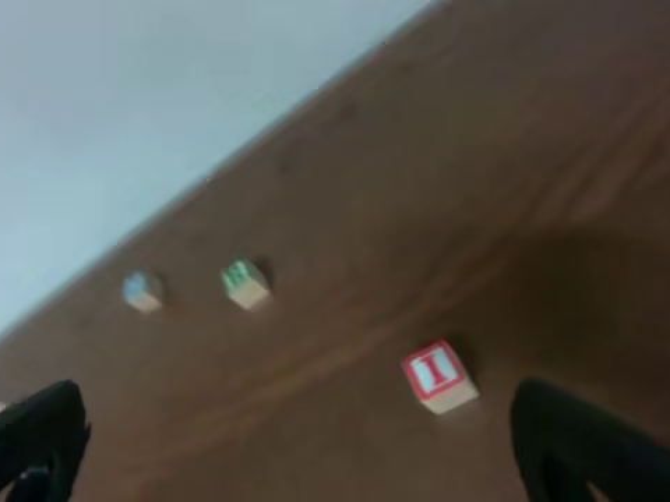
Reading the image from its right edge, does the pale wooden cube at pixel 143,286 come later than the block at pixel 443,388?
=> yes
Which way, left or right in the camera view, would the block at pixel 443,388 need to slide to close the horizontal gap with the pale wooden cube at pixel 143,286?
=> left
